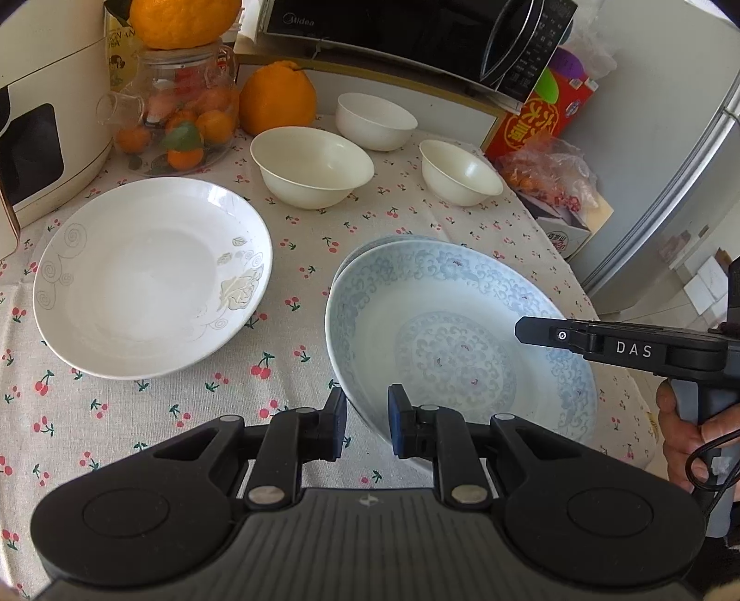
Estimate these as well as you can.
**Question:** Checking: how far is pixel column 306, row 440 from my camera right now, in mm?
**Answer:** 95 millimeters

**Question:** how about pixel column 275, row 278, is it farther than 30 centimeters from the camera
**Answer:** nope

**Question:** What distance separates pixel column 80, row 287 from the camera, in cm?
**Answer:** 18.4 centimeters

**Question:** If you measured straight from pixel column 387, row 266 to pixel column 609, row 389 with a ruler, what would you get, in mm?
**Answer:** 287 millimeters

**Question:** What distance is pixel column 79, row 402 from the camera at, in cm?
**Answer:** 14.8 centimeters

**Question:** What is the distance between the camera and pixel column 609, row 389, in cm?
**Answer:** 29.9 centimeters

